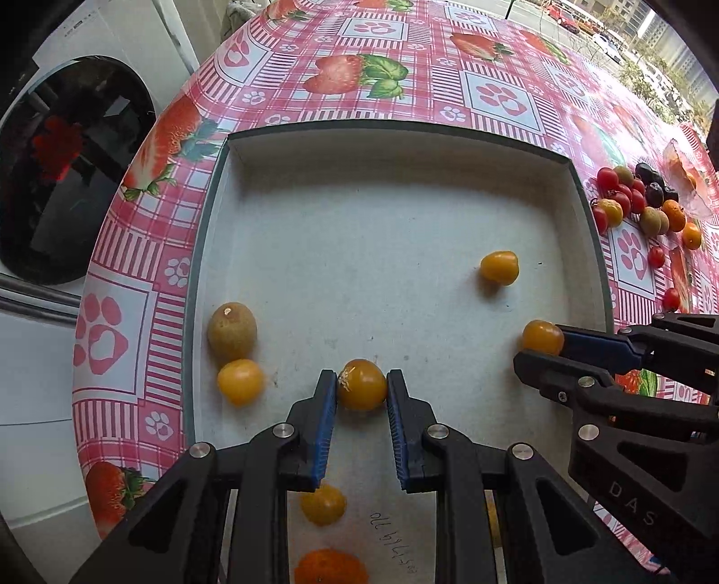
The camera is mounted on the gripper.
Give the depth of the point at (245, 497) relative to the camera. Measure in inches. approx. 2.0 in
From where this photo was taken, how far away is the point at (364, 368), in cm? approx. 11.5 cm
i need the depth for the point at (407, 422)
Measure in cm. approx. 8.8 cm
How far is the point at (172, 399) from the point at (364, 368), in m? approx. 0.118 m
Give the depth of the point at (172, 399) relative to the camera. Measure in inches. approx. 5.1 in
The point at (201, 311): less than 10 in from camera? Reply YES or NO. YES
